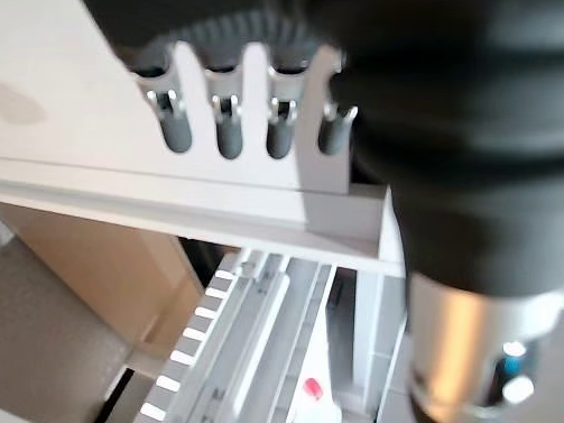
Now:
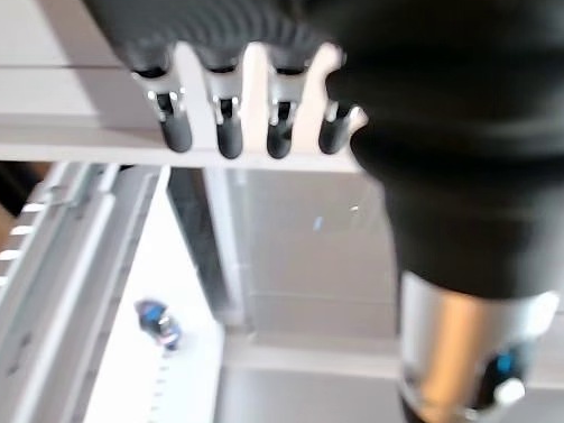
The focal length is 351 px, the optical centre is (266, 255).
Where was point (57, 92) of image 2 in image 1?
[276, 202]
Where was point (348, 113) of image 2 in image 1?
on the gripper
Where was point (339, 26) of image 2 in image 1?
on the gripper
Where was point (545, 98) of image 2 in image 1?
on the gripper
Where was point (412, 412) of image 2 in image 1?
on the gripper
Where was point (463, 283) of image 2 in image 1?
on the gripper
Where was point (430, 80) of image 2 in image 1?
on the gripper
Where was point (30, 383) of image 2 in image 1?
out of view
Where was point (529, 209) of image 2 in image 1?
on the gripper
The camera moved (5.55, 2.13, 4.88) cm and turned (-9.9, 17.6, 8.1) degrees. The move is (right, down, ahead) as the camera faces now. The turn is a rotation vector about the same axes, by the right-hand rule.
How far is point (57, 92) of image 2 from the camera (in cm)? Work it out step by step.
Match in image 1: (276, 202)
Lens distortion: small
Corrected for the turn = (276, 202) rotated by (9.9, -17.6, -8.1) degrees = (151, 141)
Parallax in x = 151 - 57 = 94 px
Pixels from centre = 151 - 266 = -115 px
Depth = (focal length * move right - pixels from centre * move ahead) / parallax = (351 * 5.55 - (-115) * 4.88) / 94 = (1948.05 - (-561.2)) / 94 = 2509.25 / 94 = 26.7 cm
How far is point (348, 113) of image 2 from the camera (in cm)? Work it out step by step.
Match in image 1: it moves with the camera, so can't triangulate
Depth ≈ 14.8 cm
